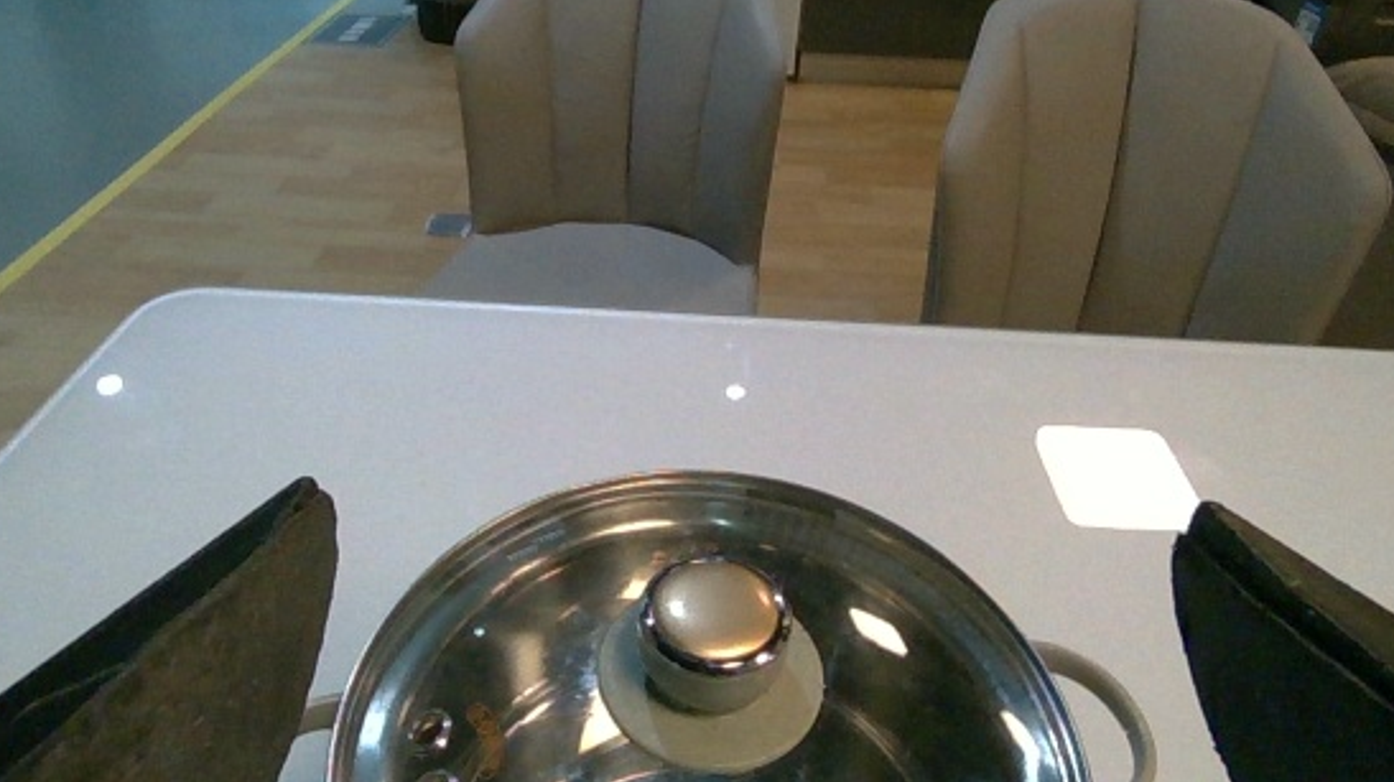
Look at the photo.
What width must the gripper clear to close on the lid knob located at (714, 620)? I'd say 4.2 centimetres.
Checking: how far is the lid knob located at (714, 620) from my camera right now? Maybe 29.8 centimetres.
